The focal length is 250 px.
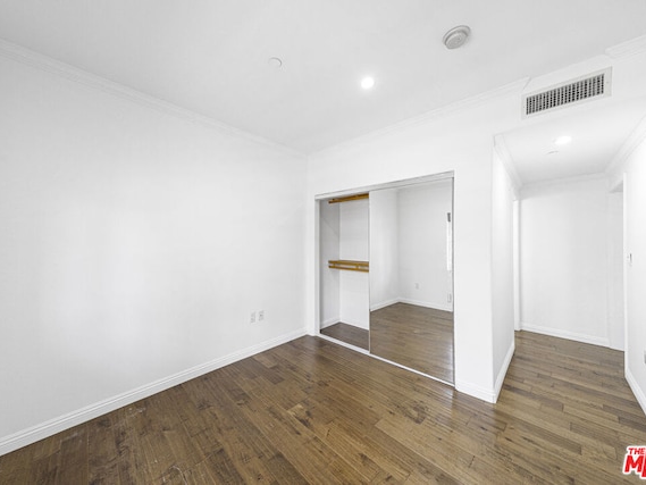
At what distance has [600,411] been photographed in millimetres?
2179

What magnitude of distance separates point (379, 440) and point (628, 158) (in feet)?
11.5

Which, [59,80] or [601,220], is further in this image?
[601,220]

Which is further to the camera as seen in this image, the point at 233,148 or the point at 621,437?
the point at 233,148

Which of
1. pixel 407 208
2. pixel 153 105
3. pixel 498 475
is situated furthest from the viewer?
pixel 407 208

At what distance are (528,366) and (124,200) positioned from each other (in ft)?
14.7

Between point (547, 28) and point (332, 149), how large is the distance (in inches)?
93.0

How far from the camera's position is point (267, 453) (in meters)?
1.71

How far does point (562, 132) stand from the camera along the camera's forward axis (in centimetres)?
222

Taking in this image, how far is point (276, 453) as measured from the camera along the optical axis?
171 cm

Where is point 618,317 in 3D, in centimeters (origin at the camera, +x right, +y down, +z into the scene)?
(371, 94, 336)

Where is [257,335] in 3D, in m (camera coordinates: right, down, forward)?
(-0.85, 1.19, 3.22)

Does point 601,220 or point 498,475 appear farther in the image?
point 601,220

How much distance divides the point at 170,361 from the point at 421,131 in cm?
345

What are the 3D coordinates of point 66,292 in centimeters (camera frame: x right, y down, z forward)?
(-197, 38, 188)

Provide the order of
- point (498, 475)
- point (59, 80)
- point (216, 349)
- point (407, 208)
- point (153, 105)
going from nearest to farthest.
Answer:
point (498, 475) → point (59, 80) → point (153, 105) → point (216, 349) → point (407, 208)

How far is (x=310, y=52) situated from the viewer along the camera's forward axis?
183cm

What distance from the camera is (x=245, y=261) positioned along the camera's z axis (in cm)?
310

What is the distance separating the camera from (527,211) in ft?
13.5

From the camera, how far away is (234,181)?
3.00 meters

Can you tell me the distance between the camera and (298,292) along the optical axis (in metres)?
3.77

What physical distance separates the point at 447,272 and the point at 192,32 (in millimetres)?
3119

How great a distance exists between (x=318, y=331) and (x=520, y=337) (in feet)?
9.65
